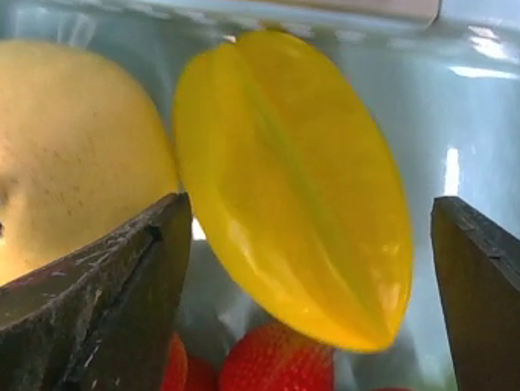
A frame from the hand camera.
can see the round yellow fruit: Y
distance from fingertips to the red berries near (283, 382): 6.8 cm
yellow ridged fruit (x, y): (298, 140)
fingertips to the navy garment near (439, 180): navy garment not found
